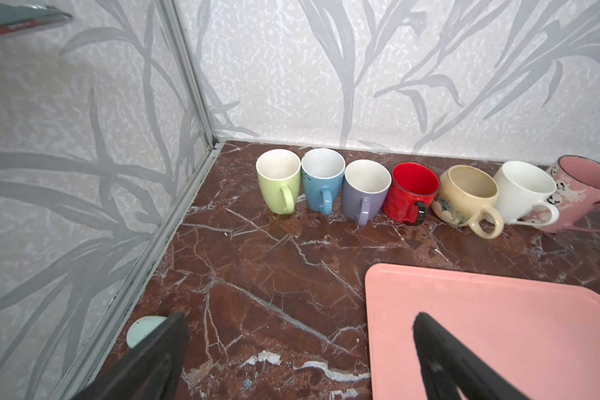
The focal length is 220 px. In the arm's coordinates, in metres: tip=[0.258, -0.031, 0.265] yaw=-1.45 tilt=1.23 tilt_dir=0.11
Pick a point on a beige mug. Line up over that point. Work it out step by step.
Beige mug: at (464, 202)
Where the gripper would land: (297, 391)
Offset right in the image: about 0.290 m
Offset up in the image: about 0.239 m
Image right, in the arm's axes = (cos(yaw), sin(yaw)) = (cos(-1.45), sin(-1.45)) = (0.121, -0.993)
Image up, in the arm's axes = (-sin(yaw), cos(yaw)) = (0.993, 0.121)
Move = offset right * image right + offset up * image up = 0.290 * (0.121, -0.993) + 0.239 * (0.993, 0.121) = (0.272, -0.259) m
New position = tip + move = (0.258, -0.031) + (0.272, -0.259) = (0.530, -0.290) m
Distance to move = sqrt(0.272^2 + (-0.259)^2) = 0.376 m
Lined up already (within 0.02 m)? 0.376 >= 0.02, so no
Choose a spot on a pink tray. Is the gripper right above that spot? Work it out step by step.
Pink tray: at (544, 331)
Where the gripper would land: (297, 391)
Offset right in the image: about 0.365 m
Offset up in the image: about 0.067 m
Image right, in the arm's axes = (cos(yaw), sin(yaw)) = (cos(-1.45), sin(-1.45)) = (0.121, -0.993)
Image up, in the arm's axes = (-sin(yaw), cos(yaw)) = (0.993, 0.121)
Move = offset right * image right + offset up * image up = 0.365 * (0.121, -0.993) + 0.067 * (0.993, 0.121) = (0.111, -0.354) m
New position = tip + move = (0.258, -0.031) + (0.111, -0.354) = (0.369, -0.385) m
Distance to move = sqrt(0.111^2 + (-0.354)^2) = 0.371 m
Lined up (within 0.02 m)? 0.371 >= 0.02, so no
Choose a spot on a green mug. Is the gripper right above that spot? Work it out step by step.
Green mug: at (278, 165)
Where the gripper would land: (297, 391)
Offset right in the image: about -0.044 m
Offset up in the image: about 0.326 m
Image right, in the arm's axes = (cos(yaw), sin(yaw)) = (cos(-1.45), sin(-1.45)) = (0.121, -0.993)
Image up, in the arm's axes = (-sin(yaw), cos(yaw)) = (0.993, 0.121)
Move = offset right * image right + offset up * image up = -0.044 * (0.121, -0.993) + 0.326 * (0.993, 0.121) = (0.318, 0.083) m
New position = tip + move = (0.258, -0.031) + (0.318, 0.083) = (0.576, 0.052) m
Distance to move = sqrt(0.318^2 + 0.083^2) = 0.329 m
Lined up (within 0.02 m)? 0.329 >= 0.02, so no
